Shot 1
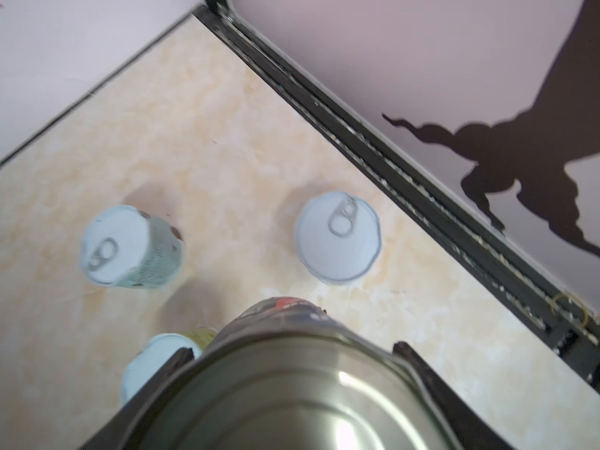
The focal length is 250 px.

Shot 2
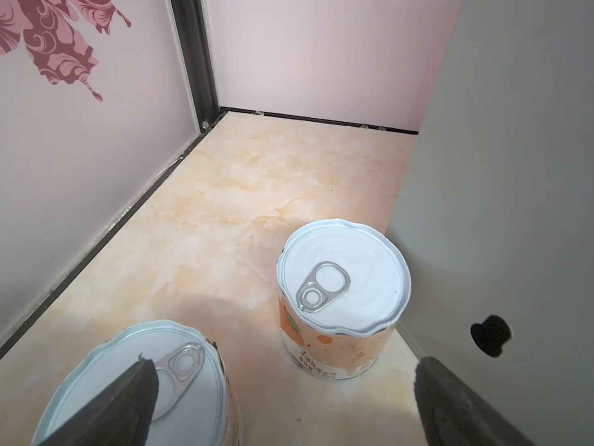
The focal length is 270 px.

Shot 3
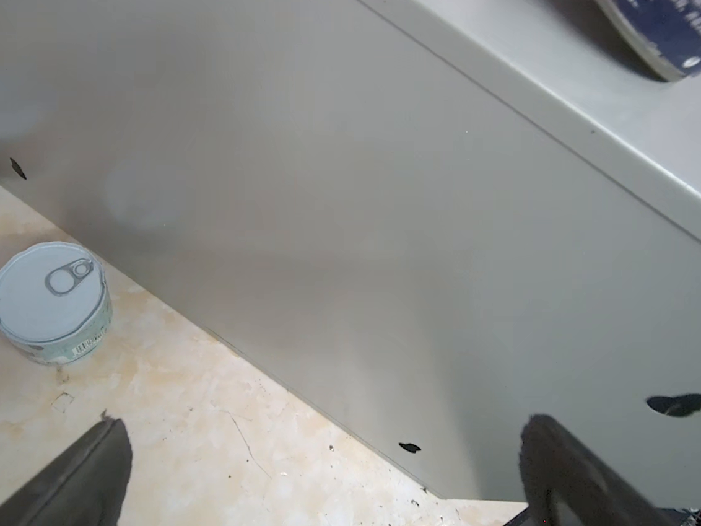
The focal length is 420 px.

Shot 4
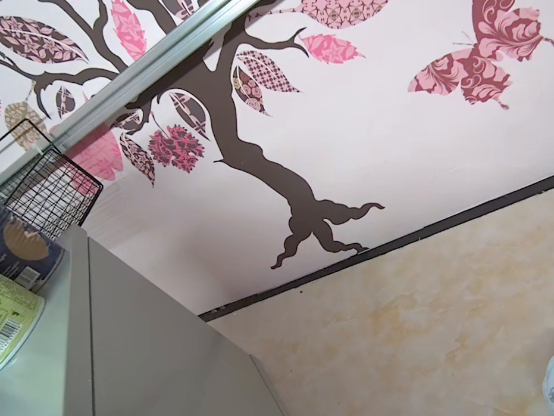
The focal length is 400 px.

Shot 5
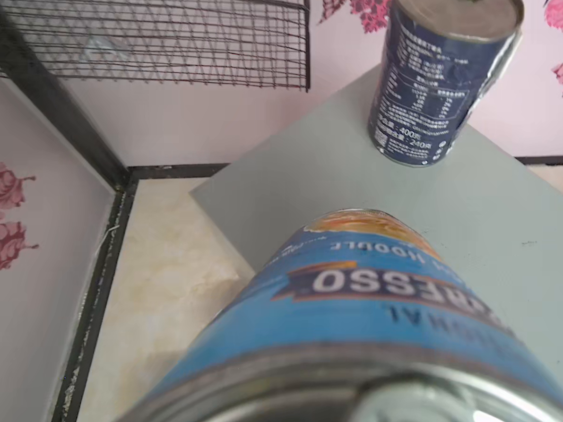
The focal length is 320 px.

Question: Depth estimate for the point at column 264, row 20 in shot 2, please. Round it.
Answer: 38 centimeters

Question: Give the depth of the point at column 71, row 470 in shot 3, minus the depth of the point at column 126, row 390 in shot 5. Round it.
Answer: -44 centimeters

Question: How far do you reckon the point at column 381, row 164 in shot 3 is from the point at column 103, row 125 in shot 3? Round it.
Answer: 16 centimeters

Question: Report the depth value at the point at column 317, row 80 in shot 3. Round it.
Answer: 13 centimeters

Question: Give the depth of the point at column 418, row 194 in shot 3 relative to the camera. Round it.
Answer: 15 centimeters

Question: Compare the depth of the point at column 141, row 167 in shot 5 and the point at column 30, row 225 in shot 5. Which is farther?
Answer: The point at column 141, row 167 in shot 5

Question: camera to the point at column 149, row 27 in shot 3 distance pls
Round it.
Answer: 15 centimeters

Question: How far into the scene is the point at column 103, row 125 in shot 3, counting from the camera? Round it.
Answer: 21 centimeters

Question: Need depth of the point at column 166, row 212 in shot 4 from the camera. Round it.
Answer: 75 centimeters

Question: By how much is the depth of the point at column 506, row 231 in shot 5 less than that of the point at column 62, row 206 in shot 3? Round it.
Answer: 12 centimeters

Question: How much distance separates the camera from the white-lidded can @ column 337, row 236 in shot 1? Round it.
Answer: 22 centimeters

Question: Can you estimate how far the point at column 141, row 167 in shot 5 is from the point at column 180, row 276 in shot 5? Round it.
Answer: 24 centimeters

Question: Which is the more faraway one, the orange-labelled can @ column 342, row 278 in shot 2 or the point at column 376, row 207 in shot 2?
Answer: The point at column 376, row 207 in shot 2

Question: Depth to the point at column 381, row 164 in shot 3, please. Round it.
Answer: 15 centimeters

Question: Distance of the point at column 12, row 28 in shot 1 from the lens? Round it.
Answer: 32 centimeters

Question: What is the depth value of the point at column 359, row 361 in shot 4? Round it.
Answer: 55 centimeters

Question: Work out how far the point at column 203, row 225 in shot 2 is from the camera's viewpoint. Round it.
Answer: 26 centimeters

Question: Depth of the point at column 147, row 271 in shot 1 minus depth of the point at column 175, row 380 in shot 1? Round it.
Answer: 18 centimeters

